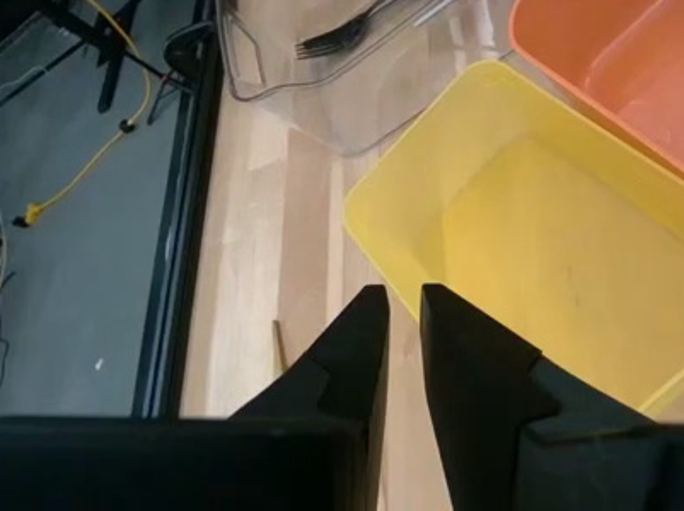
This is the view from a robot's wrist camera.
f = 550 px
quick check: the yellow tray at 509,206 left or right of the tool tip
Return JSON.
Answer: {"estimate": "right"}
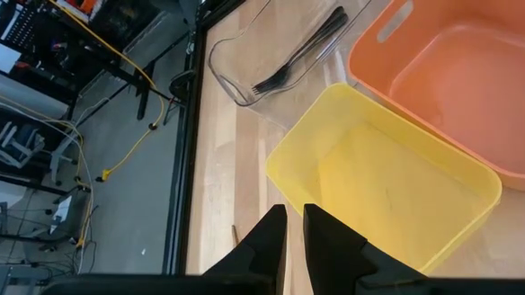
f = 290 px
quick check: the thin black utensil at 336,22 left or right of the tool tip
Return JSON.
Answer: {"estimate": "right"}
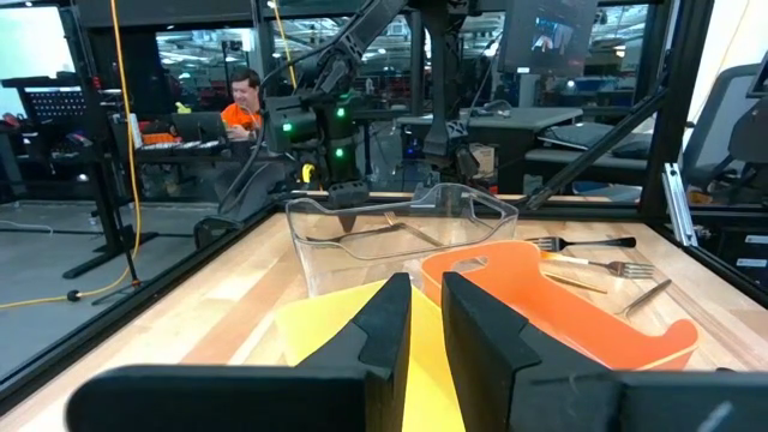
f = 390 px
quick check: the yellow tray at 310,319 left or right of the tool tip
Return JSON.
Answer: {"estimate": "left"}
